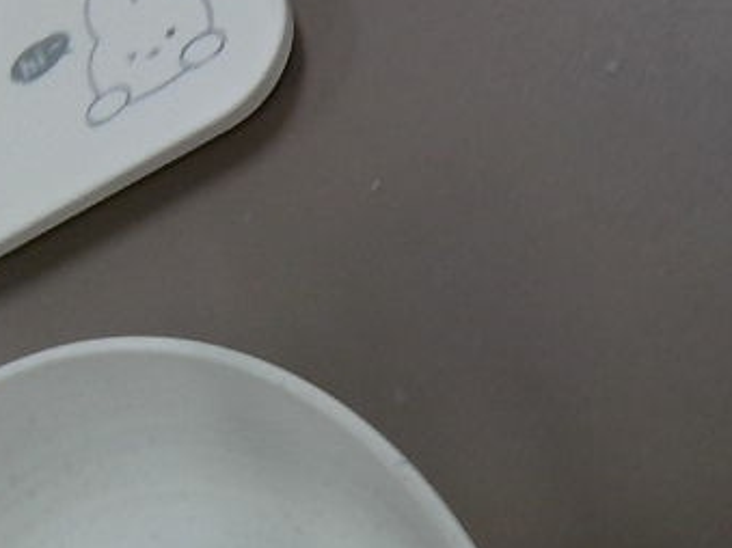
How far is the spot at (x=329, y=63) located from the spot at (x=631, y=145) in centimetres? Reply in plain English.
The actual distance between the spot at (x=329, y=63) and the spot at (x=631, y=145) is close to 10.7 centimetres.
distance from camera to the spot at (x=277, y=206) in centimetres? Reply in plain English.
The estimated depth of the spot at (x=277, y=206) from the camera is 31.9 centimetres.
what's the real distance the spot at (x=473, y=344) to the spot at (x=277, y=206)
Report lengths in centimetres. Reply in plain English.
The spot at (x=473, y=344) and the spot at (x=277, y=206) sit about 8.4 centimetres from each other.
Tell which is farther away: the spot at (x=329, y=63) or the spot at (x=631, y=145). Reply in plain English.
From the camera's viewpoint, the farther of the spot at (x=329, y=63) and the spot at (x=631, y=145) is the spot at (x=329, y=63).
